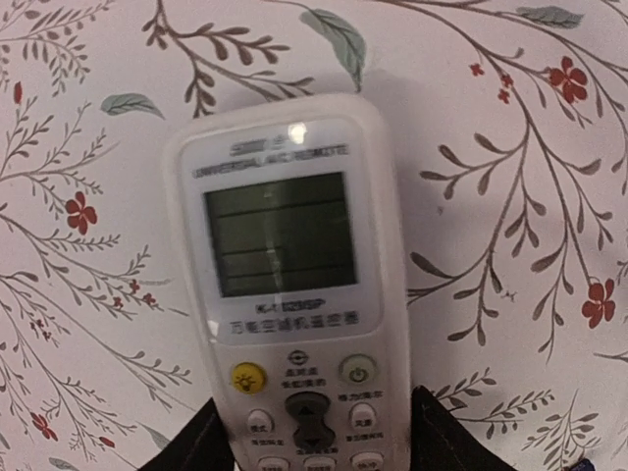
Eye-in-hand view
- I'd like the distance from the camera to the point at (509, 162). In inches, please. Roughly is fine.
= 3
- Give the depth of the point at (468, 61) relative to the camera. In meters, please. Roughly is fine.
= 0.08
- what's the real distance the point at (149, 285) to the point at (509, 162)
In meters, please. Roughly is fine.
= 0.11
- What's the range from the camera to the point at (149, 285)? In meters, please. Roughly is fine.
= 0.09
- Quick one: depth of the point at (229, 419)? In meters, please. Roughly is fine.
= 0.07
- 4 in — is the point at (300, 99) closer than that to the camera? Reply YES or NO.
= YES
